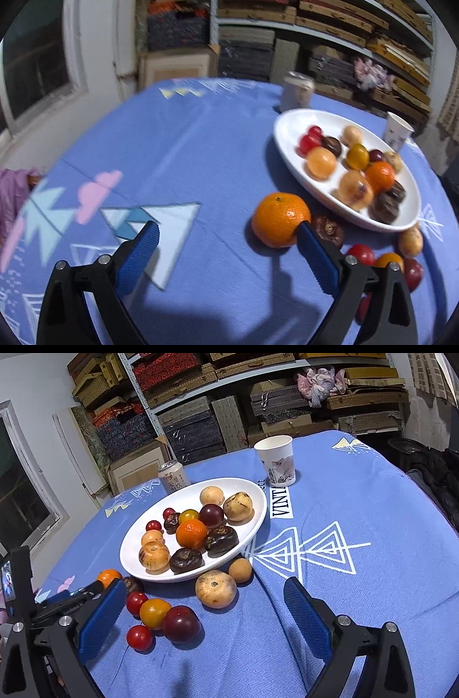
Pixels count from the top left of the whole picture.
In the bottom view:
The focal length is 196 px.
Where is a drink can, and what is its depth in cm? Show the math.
Position in the image: (173, 477)
Opposite edges: (163, 480), (184, 470)
Apparent span = √((184 - 163)² + (480 - 470)²) = 23 px
True span ≈ 5.5 cm
Distance from the camera = focal length × true span / apparent span = 196 × 5.5 / 23 = 46.9 cm
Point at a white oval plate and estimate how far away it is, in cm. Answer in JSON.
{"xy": [131, 552], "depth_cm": 32.1}
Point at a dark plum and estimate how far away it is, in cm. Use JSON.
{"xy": [180, 623], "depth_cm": 16.7}
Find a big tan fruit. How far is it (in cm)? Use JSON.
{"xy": [215, 589], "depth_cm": 19.4}
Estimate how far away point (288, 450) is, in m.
0.300
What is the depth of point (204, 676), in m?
0.144
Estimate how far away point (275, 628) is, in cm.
16.0
